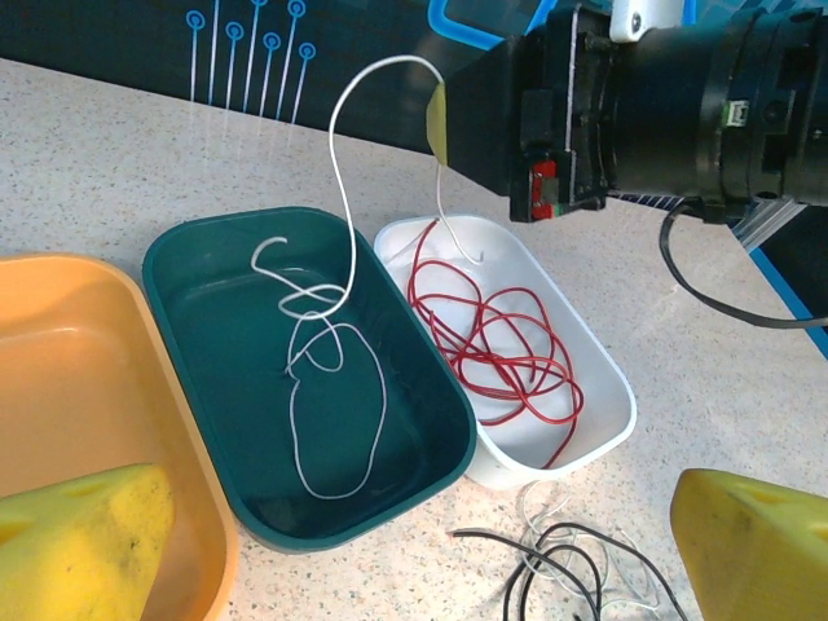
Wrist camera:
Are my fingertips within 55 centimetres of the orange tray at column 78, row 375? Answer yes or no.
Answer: yes
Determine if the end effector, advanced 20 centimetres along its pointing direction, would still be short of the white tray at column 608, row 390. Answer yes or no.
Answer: yes
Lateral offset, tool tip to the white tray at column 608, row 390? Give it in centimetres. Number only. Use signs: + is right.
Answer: 15.9
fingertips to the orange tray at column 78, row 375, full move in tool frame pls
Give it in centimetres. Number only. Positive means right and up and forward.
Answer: -22.5, -11.4, 20.0
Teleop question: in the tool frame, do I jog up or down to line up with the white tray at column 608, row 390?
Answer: down
